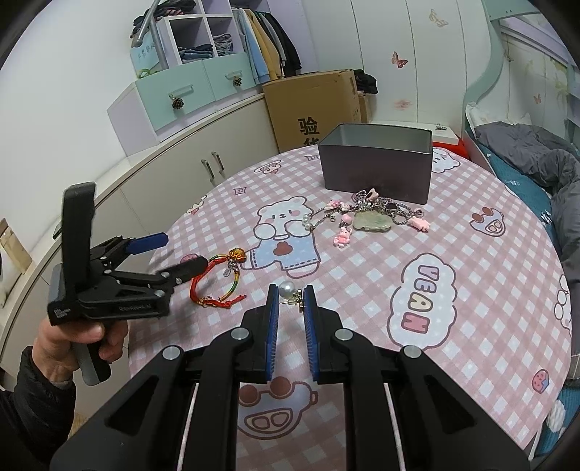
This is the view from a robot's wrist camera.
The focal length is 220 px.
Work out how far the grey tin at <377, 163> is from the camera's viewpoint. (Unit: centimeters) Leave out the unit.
23.8

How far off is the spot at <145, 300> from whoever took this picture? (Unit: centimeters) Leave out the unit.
12.8

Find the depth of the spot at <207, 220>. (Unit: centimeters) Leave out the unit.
31.8

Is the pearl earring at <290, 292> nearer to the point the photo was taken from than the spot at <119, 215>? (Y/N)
Y

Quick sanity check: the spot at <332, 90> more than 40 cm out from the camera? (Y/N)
Y

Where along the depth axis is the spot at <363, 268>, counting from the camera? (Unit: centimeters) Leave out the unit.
19.7

